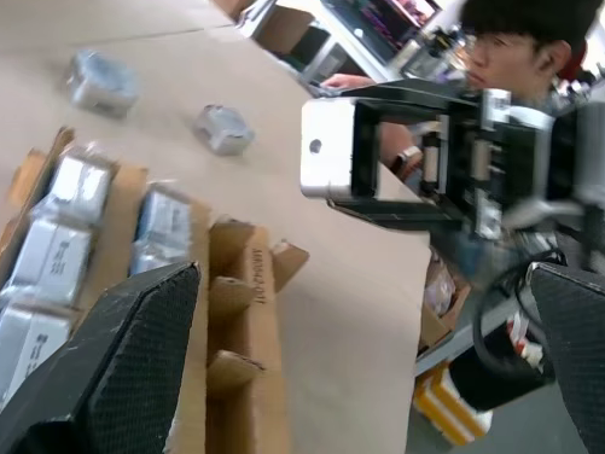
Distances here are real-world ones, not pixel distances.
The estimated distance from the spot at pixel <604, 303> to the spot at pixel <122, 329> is 8 cm.
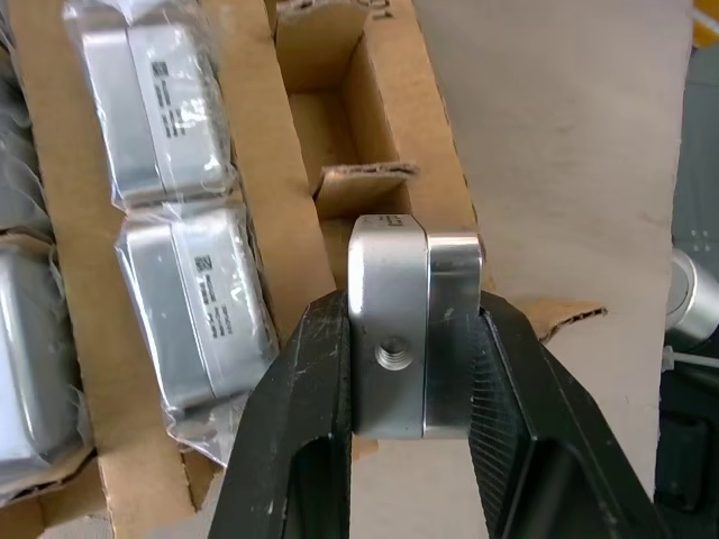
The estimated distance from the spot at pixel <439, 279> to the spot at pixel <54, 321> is 8 cm.
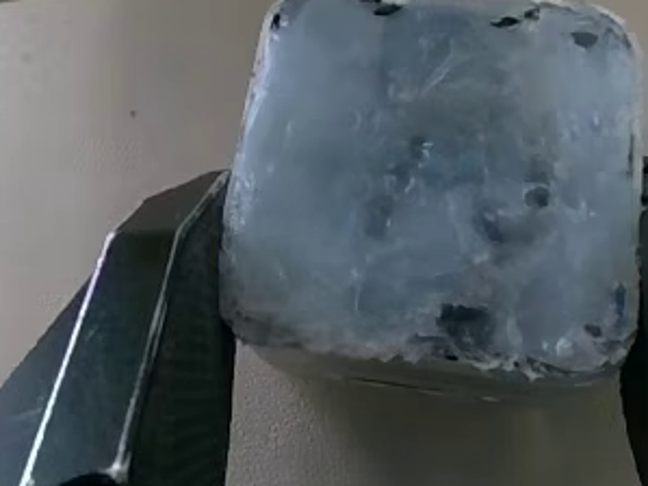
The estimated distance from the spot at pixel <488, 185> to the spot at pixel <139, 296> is 3 cm.
